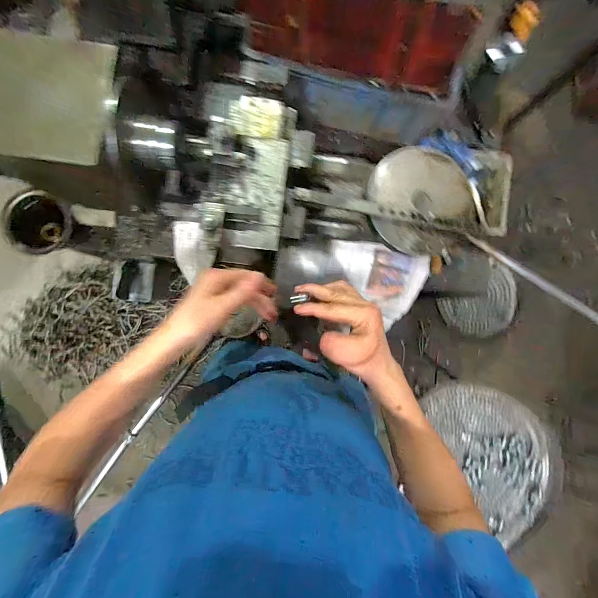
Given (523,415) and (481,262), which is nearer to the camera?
(523,415)

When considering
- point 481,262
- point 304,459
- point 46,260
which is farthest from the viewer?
point 481,262

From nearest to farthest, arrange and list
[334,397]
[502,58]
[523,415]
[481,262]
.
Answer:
[334,397] → [502,58] → [523,415] → [481,262]

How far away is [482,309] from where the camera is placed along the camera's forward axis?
4.516 feet

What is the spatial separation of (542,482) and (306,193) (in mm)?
850

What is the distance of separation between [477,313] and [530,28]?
3.361ft

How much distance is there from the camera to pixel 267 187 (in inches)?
18.59

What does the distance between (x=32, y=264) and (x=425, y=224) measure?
4.703 ft

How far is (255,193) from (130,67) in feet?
1.242

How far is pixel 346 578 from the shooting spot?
0.662 ft

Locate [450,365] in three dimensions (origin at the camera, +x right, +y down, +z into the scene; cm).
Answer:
(65.7, 29.0, 130.8)

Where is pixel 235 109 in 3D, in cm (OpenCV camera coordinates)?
(-10.7, -31.6, 50.4)

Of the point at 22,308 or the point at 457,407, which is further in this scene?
the point at 22,308

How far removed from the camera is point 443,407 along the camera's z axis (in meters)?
0.715

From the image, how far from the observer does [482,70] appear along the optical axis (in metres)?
0.639

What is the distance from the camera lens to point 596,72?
131.1 cm

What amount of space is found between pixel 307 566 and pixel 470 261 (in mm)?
1426

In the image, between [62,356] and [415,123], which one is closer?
[415,123]

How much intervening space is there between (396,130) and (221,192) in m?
0.414

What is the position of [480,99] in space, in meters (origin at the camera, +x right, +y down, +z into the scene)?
(0.412, -0.451, 0.683)

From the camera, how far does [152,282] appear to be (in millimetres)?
711

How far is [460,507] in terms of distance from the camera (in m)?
0.338

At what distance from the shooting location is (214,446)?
0.915ft
